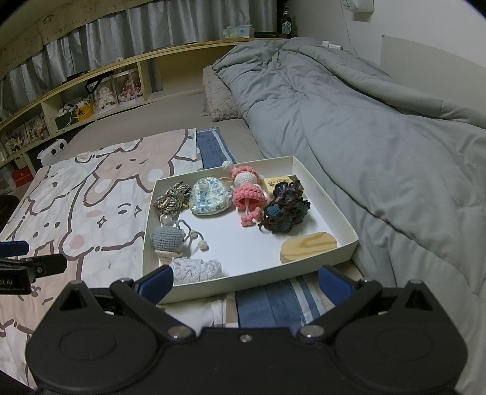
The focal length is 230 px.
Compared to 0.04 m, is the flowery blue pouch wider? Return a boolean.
true
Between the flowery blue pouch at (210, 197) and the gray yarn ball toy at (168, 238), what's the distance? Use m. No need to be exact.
0.13
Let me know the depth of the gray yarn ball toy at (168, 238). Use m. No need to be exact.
0.33
